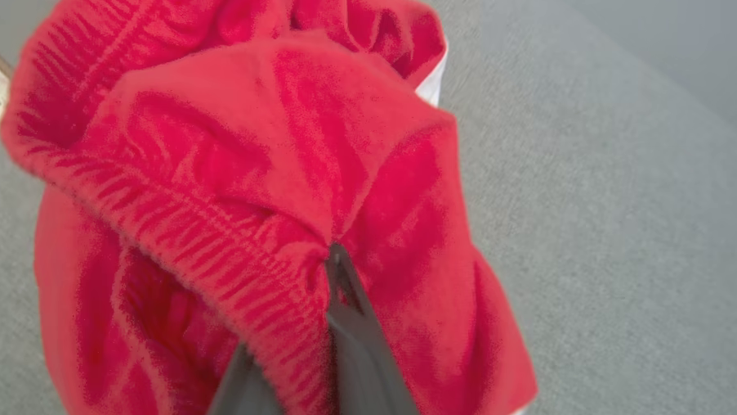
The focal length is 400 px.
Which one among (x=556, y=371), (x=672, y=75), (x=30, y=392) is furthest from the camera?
(x=672, y=75)

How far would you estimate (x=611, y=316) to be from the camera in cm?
19.5

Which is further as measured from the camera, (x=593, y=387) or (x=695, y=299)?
(x=695, y=299)

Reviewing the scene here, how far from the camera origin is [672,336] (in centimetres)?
19.8

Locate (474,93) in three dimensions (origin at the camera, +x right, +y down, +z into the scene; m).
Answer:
(0.056, -0.061, 0.224)

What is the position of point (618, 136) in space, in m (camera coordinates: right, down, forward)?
(0.138, -0.039, 0.238)

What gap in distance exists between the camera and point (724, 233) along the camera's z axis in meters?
0.230

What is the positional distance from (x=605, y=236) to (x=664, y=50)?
160mm

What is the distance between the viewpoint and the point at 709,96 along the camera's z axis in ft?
0.912

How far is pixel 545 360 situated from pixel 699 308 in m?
0.092

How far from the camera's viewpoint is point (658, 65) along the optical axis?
27.5 cm

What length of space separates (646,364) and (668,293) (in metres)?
0.039

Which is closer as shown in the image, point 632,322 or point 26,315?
point 26,315

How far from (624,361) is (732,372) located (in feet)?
0.200

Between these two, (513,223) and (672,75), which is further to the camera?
(672,75)

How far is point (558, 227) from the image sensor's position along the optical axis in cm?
20.5

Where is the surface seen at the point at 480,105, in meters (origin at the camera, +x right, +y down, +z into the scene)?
(0.059, -0.054, 0.222)

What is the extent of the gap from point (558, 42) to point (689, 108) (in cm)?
9.2

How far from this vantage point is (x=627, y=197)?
222mm

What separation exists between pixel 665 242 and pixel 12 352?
0.309 metres

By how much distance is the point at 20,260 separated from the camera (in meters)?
0.153

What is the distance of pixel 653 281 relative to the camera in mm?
206

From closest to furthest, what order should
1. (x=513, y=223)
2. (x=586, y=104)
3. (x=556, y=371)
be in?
(x=556, y=371)
(x=513, y=223)
(x=586, y=104)
